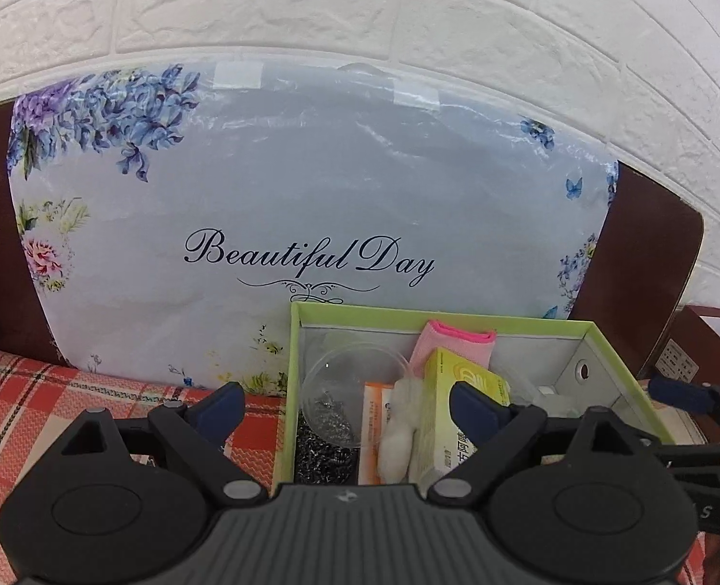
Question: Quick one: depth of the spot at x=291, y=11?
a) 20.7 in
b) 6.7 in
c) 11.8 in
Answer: b

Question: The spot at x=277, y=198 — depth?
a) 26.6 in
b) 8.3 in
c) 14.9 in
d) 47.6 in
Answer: b

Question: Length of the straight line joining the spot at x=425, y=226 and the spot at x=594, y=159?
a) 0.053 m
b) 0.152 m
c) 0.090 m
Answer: b

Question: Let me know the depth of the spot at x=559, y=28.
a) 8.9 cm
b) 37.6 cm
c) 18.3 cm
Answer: c

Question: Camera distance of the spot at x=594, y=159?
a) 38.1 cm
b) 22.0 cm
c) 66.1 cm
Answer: b

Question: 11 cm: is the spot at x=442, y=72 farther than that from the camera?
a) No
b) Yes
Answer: b

